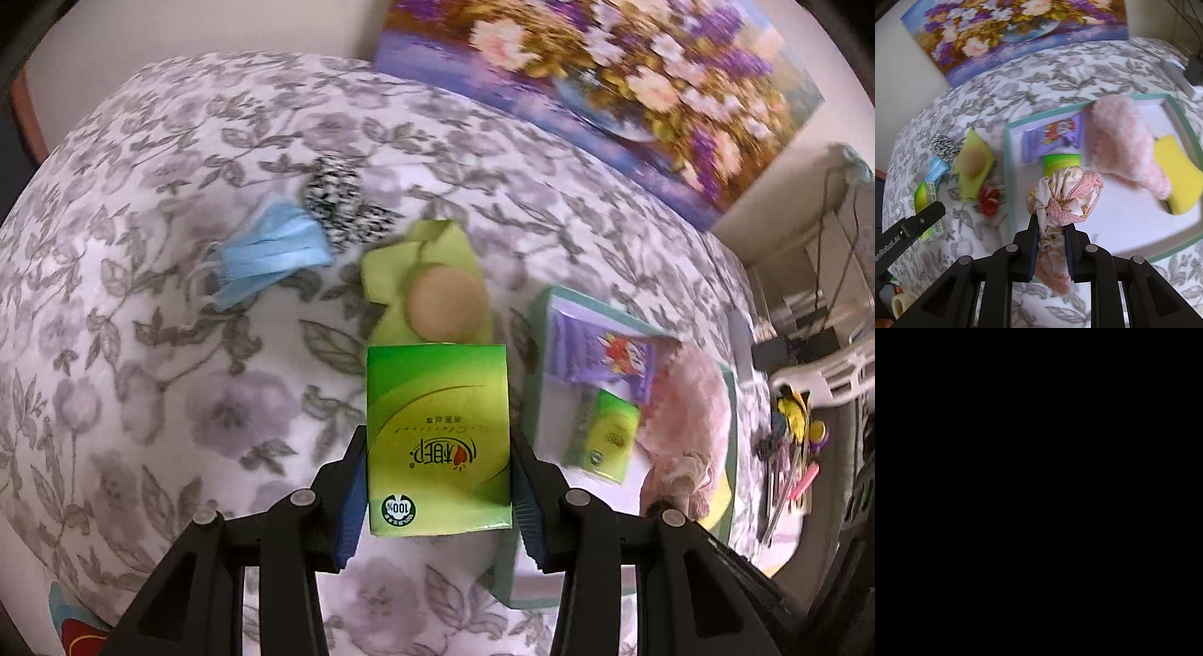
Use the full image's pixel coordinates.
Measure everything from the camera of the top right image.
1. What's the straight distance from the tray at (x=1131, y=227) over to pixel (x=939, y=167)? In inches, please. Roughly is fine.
It comes to 14 in.
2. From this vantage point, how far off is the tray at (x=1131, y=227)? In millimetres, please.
Its depth is about 163 mm.
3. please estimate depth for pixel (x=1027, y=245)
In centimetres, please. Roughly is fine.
That's 8 cm.
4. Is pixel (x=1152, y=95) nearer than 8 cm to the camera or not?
no
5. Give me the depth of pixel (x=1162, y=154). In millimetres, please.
Around 150 mm.
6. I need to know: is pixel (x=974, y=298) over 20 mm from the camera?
yes
